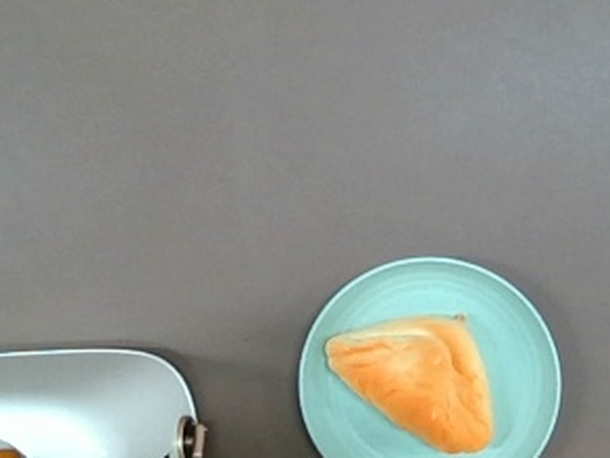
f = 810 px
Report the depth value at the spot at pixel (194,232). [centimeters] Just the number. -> 64.4
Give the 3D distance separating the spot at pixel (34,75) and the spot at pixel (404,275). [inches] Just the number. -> 12.6
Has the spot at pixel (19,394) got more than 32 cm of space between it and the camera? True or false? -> True
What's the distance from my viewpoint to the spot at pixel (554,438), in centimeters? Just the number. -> 60.3
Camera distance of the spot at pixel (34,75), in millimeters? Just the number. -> 659
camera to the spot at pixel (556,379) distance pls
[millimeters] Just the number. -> 581
